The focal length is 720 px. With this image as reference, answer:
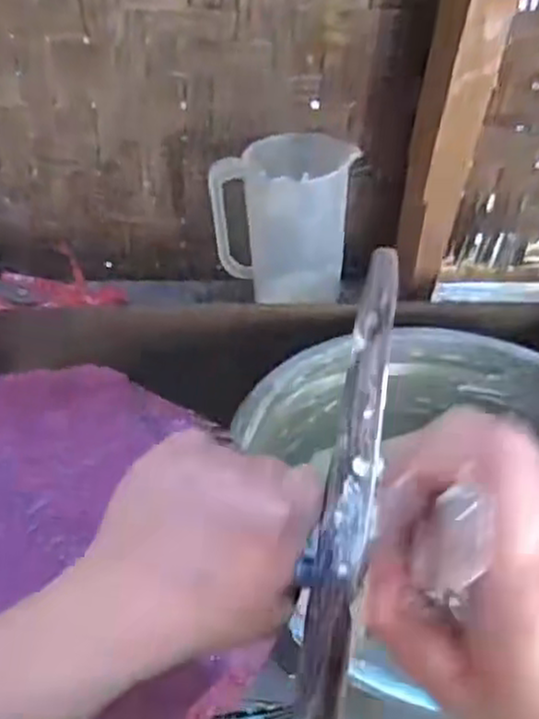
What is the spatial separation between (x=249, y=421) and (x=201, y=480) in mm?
389

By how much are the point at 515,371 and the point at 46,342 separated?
1.669 ft

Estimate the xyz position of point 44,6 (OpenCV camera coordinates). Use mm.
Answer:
(-207, -308, 738)

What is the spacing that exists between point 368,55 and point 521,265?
401 mm

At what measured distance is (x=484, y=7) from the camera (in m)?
0.687

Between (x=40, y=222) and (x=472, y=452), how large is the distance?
2.653 feet

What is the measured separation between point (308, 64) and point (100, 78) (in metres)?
0.207

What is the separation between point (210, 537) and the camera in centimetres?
27.6

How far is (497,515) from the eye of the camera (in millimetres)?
173

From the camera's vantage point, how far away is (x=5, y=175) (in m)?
0.855

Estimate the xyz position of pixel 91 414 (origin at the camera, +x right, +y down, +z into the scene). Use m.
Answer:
(-0.152, 0.052, 0.616)

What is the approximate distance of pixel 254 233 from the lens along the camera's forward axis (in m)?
0.881

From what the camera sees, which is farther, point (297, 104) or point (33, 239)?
point (33, 239)

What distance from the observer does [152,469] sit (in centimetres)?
28.4

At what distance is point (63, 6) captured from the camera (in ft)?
2.410

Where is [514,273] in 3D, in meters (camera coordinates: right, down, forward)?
(0.334, -0.104, 1.054)

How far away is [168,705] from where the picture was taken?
1.384 feet

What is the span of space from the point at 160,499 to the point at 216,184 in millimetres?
575

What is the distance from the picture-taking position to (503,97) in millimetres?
868
